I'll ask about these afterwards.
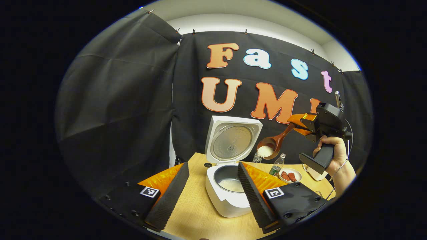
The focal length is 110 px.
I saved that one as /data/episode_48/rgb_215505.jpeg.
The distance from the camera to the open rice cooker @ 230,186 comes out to 43.1 cm.
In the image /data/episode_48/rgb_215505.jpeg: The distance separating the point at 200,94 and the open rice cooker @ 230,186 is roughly 79.9 cm.
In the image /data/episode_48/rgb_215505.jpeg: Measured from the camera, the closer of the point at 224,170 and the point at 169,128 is the point at 224,170.
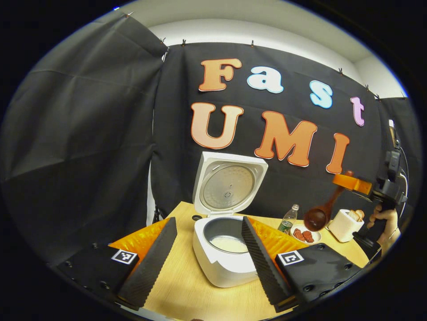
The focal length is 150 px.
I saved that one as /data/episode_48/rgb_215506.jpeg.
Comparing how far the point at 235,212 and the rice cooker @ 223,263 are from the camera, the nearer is the rice cooker @ 223,263.
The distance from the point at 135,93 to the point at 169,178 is 70.8 cm.
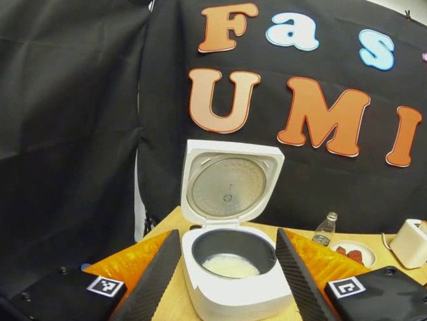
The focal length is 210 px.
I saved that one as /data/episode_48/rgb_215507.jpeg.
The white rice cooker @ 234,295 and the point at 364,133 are 81.0 cm apart.
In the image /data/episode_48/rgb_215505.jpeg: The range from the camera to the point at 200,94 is 87.6 cm.
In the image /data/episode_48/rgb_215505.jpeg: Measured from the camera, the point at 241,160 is 86.6 cm away.
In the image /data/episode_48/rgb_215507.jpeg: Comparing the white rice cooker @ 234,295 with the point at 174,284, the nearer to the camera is the white rice cooker @ 234,295.
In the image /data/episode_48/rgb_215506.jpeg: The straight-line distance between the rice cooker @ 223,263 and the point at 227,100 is 87.3 cm.
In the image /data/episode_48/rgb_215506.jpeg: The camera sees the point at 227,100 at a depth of 79.3 cm.
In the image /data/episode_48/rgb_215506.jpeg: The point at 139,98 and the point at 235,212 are 86.5 cm apart.
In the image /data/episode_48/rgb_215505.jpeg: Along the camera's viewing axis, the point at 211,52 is 75.3 cm out.
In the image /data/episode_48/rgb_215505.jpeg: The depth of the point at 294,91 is 64.5 cm.
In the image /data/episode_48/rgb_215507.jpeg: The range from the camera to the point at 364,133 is 67.3 cm.
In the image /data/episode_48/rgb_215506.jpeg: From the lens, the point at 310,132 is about 71.0 cm away.
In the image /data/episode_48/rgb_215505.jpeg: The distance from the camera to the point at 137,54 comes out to 41.4 cm.
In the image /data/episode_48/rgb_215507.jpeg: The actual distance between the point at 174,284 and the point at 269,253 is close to 27.0 cm.
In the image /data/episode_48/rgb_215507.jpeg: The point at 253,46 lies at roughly 73.2 cm from the camera.
